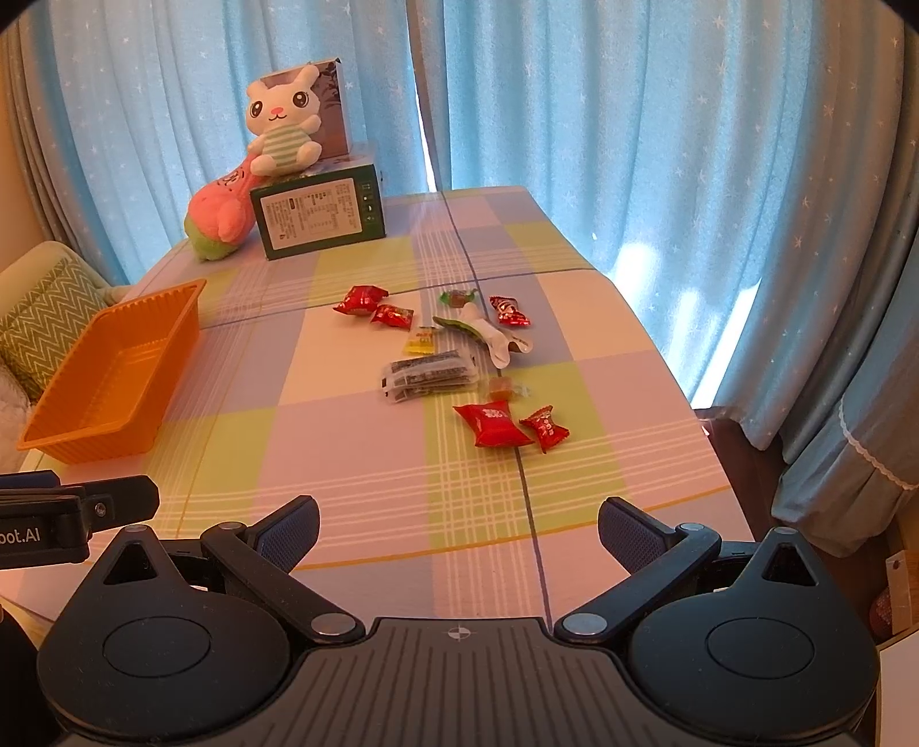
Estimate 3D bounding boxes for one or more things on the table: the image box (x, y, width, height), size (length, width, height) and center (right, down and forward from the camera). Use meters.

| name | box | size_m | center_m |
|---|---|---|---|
| red candy packet | [454, 401, 80, 46] | [0.057, 0.044, 0.029] | [0.027, 0.041, 0.349] |
| red candy packet | [520, 405, 50, 48] | [0.032, 0.026, 0.019] | [0.071, 0.046, 0.346] |

